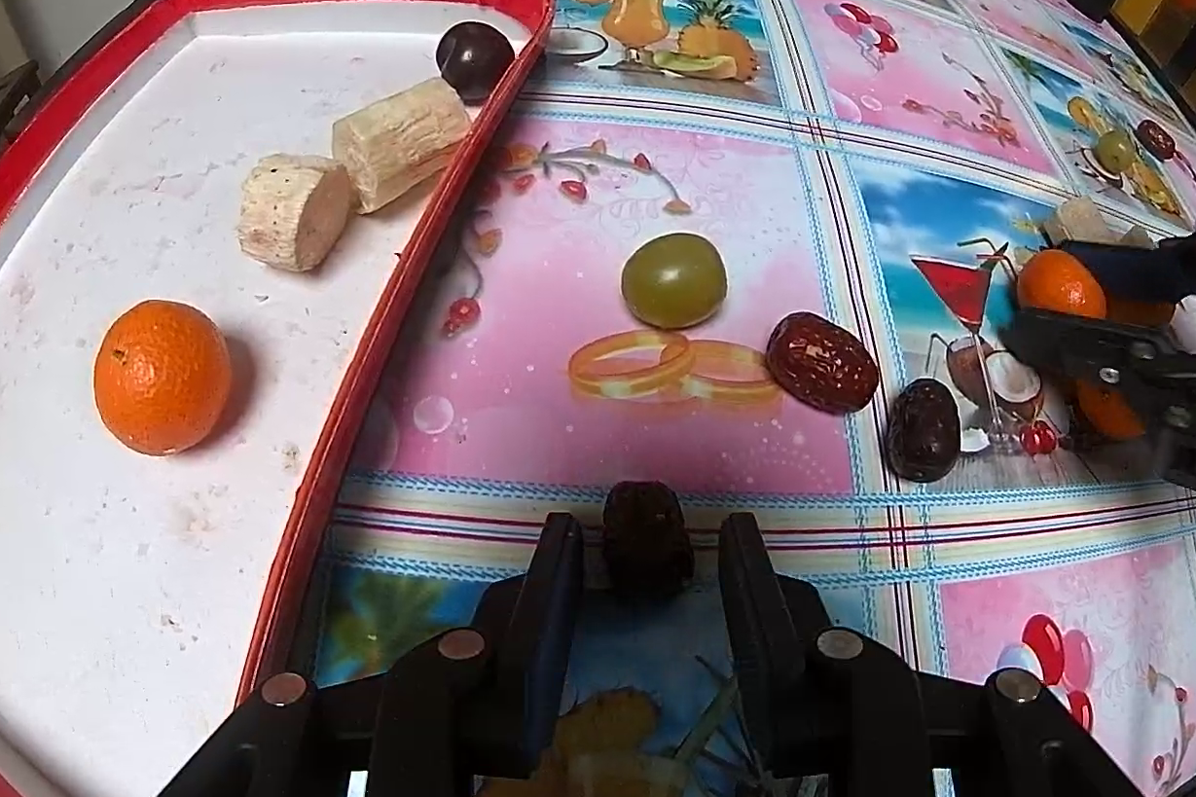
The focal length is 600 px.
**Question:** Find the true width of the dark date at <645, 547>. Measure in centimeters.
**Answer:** My estimate is 1.8 cm.

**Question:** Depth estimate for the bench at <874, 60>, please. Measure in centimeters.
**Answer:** 24.4 cm.

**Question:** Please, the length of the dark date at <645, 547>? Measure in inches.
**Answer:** Approximately 1.0 in.

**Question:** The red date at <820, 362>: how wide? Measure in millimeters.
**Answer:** Best guess: 22 mm.

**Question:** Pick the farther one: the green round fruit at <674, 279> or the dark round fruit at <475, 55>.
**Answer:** The dark round fruit is the more distant one.

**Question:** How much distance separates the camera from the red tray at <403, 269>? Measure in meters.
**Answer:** Somewhere near 0.119 m.

